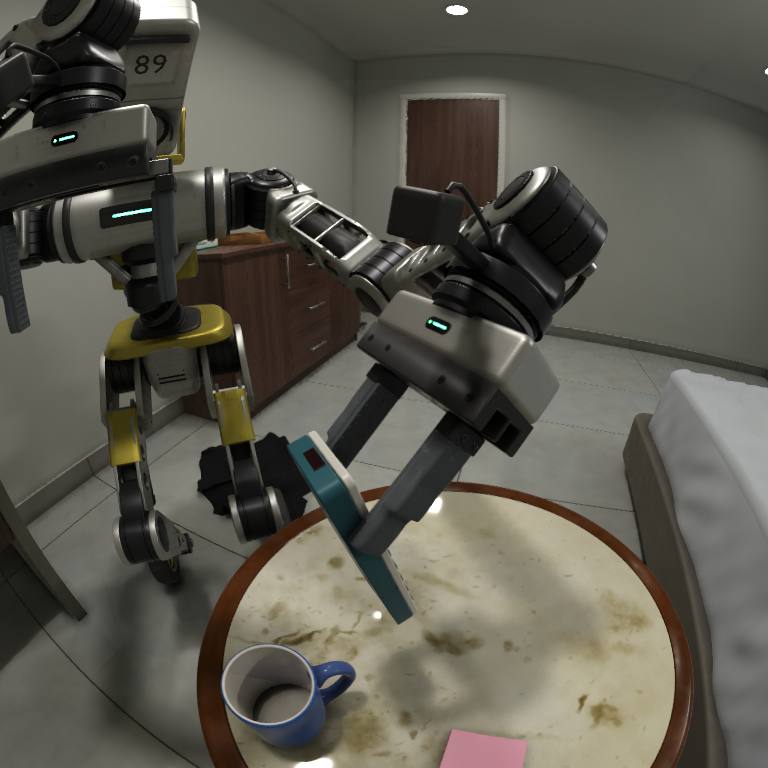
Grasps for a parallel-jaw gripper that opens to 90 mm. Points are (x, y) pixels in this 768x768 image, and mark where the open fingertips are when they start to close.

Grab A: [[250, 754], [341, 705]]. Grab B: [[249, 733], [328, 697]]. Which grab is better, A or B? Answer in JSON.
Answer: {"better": "B", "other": "slips"}

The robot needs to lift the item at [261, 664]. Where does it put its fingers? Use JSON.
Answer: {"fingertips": [[249, 733], [326, 694]]}

